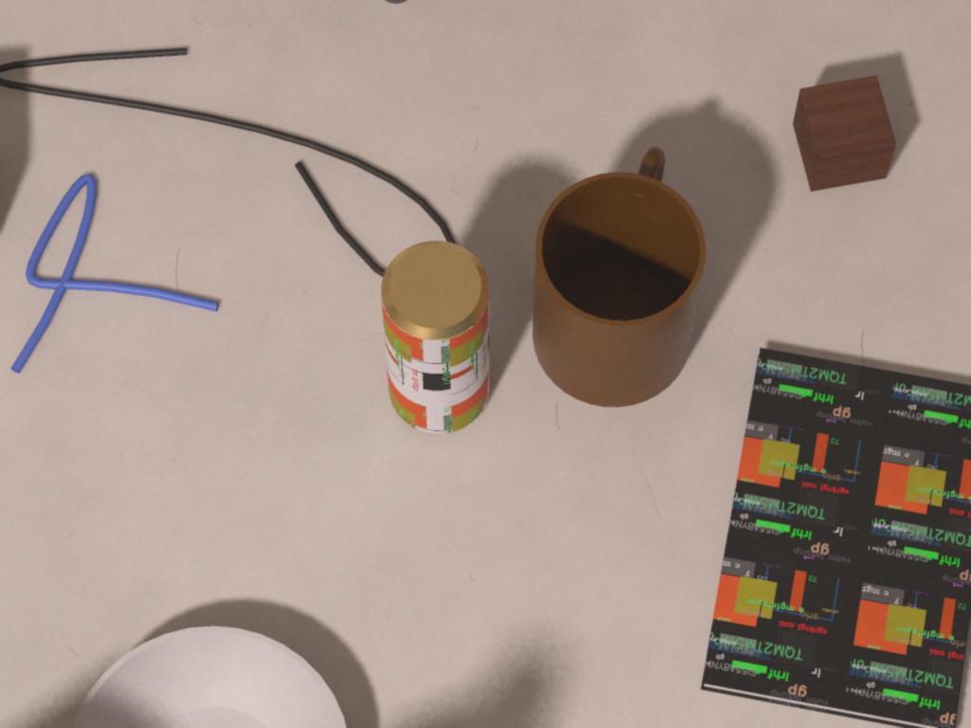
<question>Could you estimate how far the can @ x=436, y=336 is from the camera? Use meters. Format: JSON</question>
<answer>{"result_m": 1.40}</answer>
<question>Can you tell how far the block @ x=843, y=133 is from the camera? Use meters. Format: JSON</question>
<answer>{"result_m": 1.54}</answer>
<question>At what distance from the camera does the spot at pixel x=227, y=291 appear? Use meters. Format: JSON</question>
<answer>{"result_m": 1.55}</answer>
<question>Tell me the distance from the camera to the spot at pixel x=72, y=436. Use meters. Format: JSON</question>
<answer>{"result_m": 1.52}</answer>
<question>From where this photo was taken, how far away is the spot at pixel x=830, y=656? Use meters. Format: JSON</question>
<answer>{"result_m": 1.46}</answer>
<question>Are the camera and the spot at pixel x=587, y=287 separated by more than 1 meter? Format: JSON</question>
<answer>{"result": true}</answer>
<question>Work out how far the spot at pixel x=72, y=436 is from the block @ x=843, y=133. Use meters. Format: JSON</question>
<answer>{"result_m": 0.44}</answer>
